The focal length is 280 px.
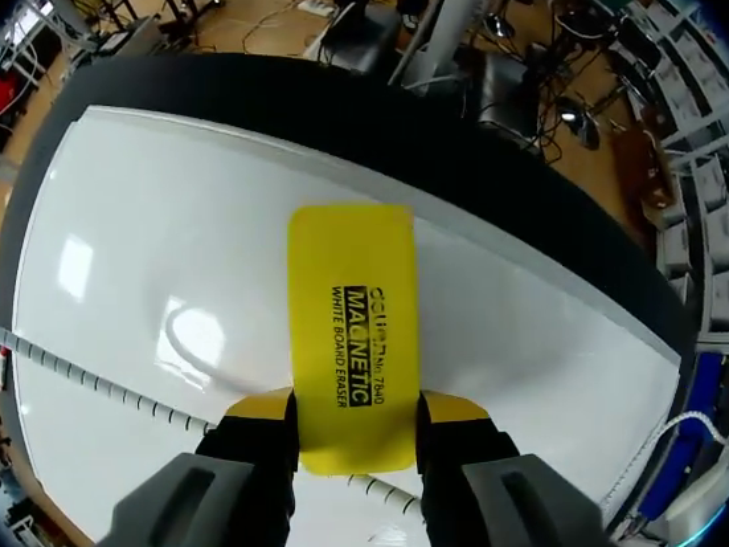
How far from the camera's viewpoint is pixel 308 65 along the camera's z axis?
0.174 meters

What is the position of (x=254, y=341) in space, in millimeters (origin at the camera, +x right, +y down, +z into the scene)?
(-63, 39, 148)

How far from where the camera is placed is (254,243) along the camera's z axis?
0.153 meters

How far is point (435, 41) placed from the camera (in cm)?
62.0

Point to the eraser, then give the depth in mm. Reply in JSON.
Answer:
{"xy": [353, 321], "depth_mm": 92}

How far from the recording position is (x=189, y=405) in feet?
0.458

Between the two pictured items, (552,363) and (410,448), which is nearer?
(410,448)

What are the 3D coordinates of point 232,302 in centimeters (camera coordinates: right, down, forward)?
(-7.7, 1.7, 14.9)

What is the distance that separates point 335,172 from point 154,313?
148 mm

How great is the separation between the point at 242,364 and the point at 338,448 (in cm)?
8.6

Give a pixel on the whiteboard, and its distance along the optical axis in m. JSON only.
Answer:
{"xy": [154, 253], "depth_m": 0.146}

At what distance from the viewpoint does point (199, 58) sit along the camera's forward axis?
16.6 cm

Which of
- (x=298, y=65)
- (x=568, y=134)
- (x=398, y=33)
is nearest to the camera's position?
(x=298, y=65)

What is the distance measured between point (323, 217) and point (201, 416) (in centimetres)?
15.0

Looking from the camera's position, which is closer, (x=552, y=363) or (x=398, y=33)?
(x=552, y=363)

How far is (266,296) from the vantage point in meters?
0.151

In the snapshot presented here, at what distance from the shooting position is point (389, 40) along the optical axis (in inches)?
28.90

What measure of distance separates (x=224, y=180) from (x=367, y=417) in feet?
0.512

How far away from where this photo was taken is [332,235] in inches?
3.73
